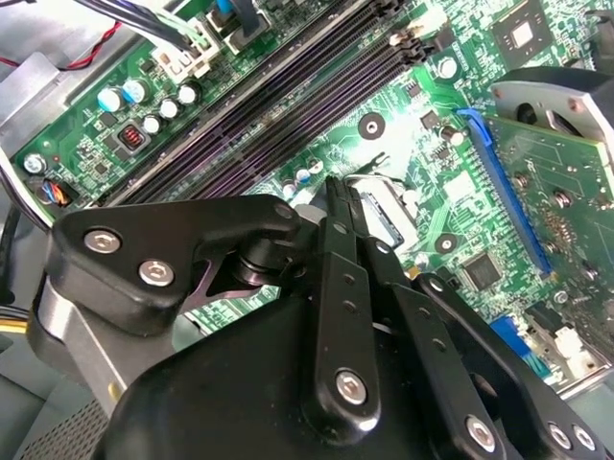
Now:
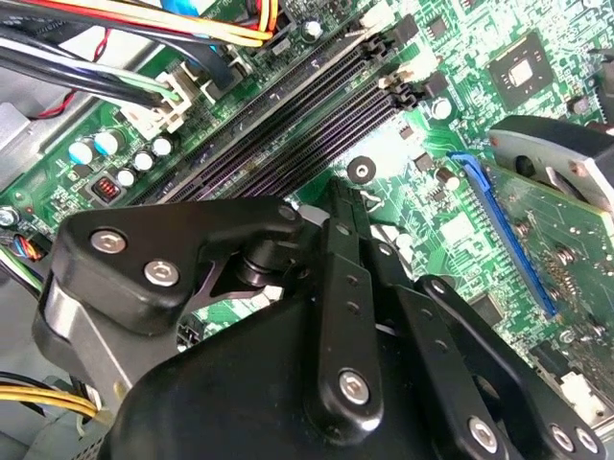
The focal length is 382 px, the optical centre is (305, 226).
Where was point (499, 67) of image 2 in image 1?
[502, 29]
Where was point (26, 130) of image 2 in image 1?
[54, 82]
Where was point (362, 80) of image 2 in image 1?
[374, 39]
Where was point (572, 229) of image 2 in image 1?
[569, 168]
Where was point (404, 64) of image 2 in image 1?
[414, 20]
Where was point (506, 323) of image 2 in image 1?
[503, 282]
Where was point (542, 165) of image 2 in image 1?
[543, 109]
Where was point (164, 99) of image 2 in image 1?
[193, 44]
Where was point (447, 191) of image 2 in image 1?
[451, 149]
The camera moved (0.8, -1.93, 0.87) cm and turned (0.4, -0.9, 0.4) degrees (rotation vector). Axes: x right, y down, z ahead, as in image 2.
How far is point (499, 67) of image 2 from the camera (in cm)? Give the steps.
In image 1: (502, 29)
Lens distortion: small
With the camera's turn undone = (502, 29) rotated by (-0.4, 0.9, -0.4) degrees = (508, 29)
Disparity in y = 29 - 67 = -38 px
Pixels from centre = 29 - 226 = -197 px
Depth = (focal length × move down - pixels from centre × move ahead) / disparity = (382 × (-1.93) - (-197) × 0.87) / (-38) = (-737.26 - (-171.39)) / (-38) = -565.87 / (-38) = 14.9 cm
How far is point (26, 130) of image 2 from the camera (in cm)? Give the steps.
In image 1: (54, 82)
Lens distortion: small
With the camera's turn undone = (54, 82) rotated by (-0.4, 0.9, -0.4) degrees = (62, 88)
Disparity in y = 88 - 130 = -42 px
Pixels from centre = 88 - 226 = -138 px
Depth = (focal length × move down - pixels from centre × move ahead) / disparity = (382 × (-1.93) - (-138) × 0.87) / (-42) = (-737.26 - (-120.06)) / (-42) = -617.2 / (-42) = 14.7 cm
